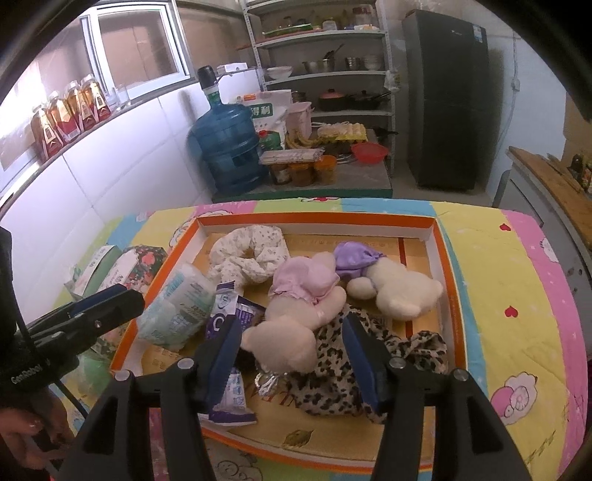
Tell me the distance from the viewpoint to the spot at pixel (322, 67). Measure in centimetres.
129.0
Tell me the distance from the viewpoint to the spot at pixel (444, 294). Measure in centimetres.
16.6
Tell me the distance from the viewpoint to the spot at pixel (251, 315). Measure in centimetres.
17.8
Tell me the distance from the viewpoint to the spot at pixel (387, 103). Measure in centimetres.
136.2
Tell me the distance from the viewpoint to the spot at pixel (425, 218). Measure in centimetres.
20.8
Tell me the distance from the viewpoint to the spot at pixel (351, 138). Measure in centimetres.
110.6
